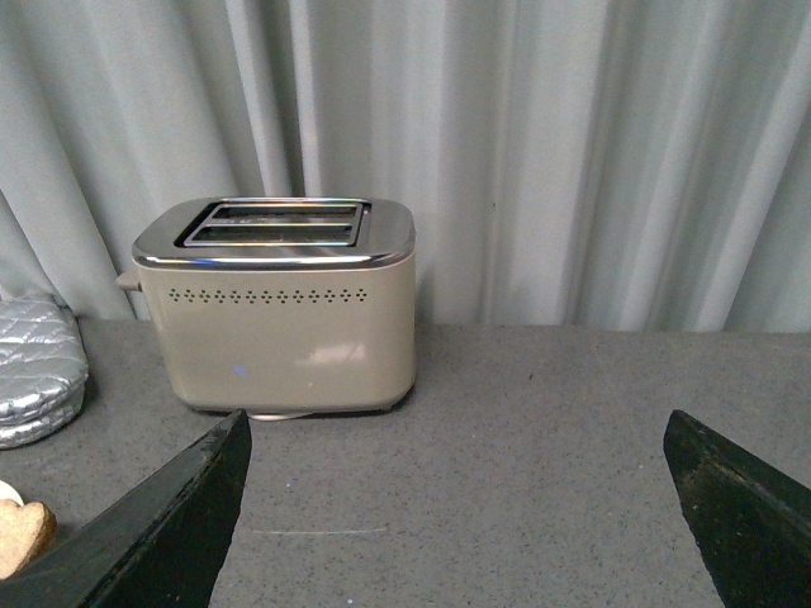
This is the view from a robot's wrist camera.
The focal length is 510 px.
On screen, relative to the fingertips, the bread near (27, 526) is lower.
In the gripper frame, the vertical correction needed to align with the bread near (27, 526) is 24.6 cm down.
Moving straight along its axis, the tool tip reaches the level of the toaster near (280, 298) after 29.6 cm.
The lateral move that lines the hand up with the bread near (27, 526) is 28.2 cm to the left.
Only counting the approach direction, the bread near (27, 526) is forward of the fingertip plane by 15.7 cm.
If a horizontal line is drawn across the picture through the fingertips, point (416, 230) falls above it.
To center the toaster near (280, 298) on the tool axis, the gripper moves 11.4 cm to the left and 13.4 cm down.
